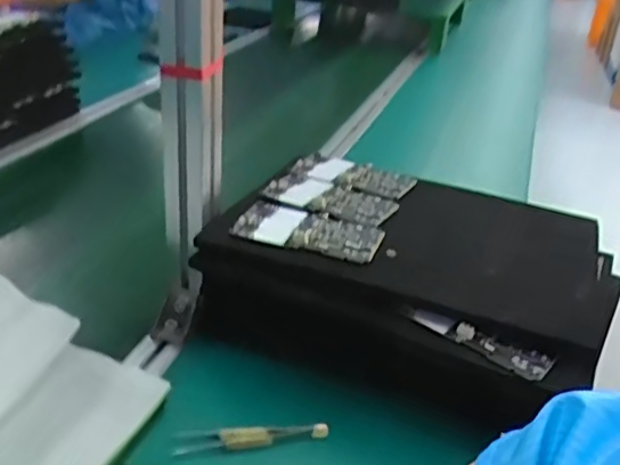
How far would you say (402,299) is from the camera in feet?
1.739

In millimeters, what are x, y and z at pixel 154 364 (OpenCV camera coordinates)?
(-148, 126, 629)

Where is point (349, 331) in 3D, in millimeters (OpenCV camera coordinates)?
(33, 83, 557)

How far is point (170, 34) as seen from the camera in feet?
1.610

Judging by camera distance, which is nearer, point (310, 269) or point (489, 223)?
point (310, 269)

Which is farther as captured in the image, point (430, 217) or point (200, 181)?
point (430, 217)

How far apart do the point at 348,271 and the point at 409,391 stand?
0.402 feet

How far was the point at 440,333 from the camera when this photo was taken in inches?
20.72

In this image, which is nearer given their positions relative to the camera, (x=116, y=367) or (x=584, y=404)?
(x=584, y=404)

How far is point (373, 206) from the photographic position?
0.647 meters

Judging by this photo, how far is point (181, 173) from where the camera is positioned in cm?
55.8

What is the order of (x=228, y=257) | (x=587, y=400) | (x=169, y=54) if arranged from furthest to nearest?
(x=228, y=257)
(x=169, y=54)
(x=587, y=400)

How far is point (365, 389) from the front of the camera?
1.952 ft

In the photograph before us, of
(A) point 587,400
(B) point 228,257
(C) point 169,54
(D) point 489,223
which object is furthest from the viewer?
(D) point 489,223

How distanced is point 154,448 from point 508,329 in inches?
11.35

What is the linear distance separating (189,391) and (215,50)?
0.322 metres

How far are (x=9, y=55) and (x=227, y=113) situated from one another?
994 mm

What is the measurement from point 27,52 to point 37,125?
11.2 cm

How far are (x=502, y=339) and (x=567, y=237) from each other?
218mm

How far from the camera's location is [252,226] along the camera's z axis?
0.588 m

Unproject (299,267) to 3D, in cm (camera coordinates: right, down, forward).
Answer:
(-0.9, 2.9, 54.7)

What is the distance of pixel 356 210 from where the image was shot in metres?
0.641

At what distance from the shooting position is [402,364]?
1.828 ft
